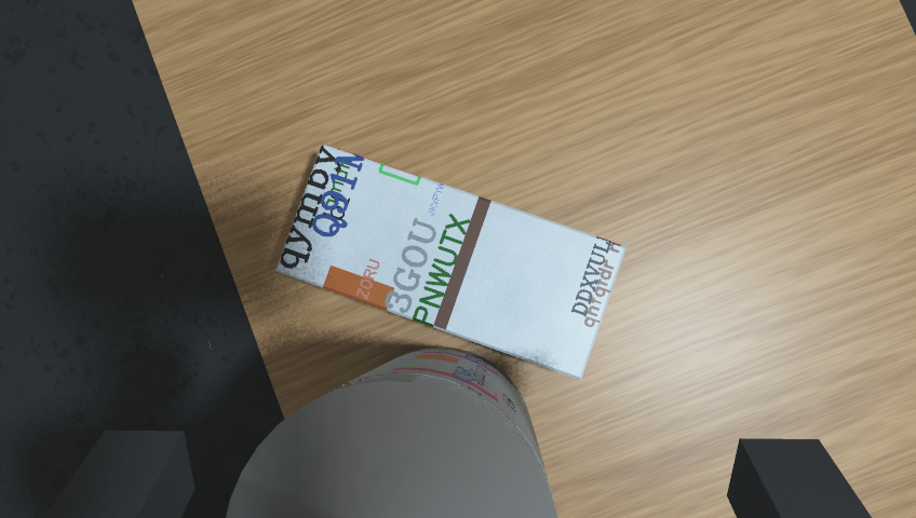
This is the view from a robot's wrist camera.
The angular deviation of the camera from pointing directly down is 5°.
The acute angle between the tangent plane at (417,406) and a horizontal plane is 60°.
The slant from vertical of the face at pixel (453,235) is 90°.
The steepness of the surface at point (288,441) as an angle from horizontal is 60°.
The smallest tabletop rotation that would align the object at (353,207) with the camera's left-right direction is 19°.
